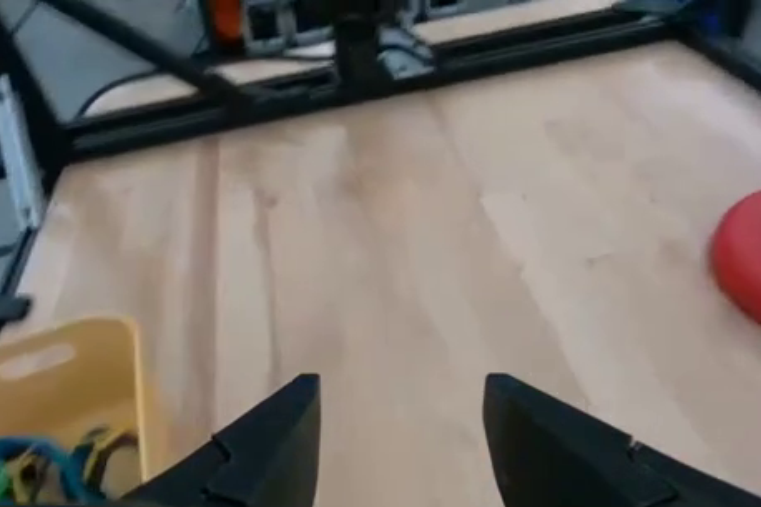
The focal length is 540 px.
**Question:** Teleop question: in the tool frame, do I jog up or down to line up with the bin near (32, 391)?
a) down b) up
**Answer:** a)

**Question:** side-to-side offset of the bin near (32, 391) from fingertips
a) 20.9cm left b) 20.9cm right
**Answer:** a)

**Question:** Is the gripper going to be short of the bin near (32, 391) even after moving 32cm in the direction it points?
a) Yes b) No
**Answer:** b)

